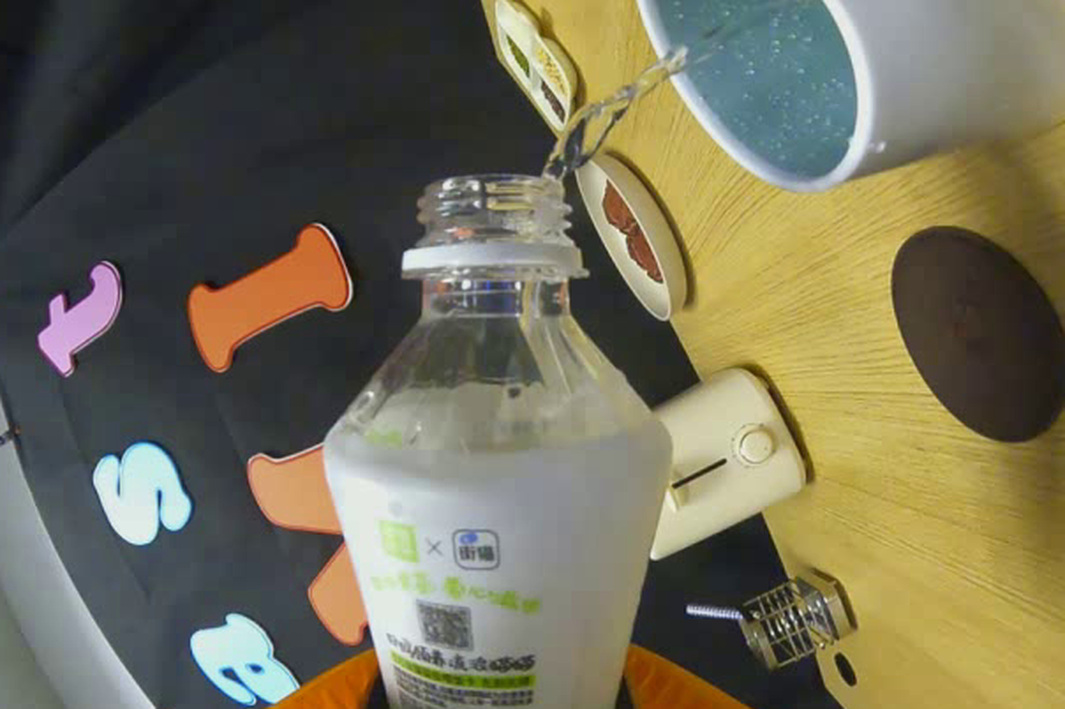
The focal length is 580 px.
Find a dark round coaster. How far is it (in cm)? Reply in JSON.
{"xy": [975, 314], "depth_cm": 17.3}
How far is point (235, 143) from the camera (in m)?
0.80
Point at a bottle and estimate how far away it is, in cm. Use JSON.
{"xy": [498, 455], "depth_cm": 7.9}
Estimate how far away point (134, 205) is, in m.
0.84
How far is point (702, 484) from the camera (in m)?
0.45
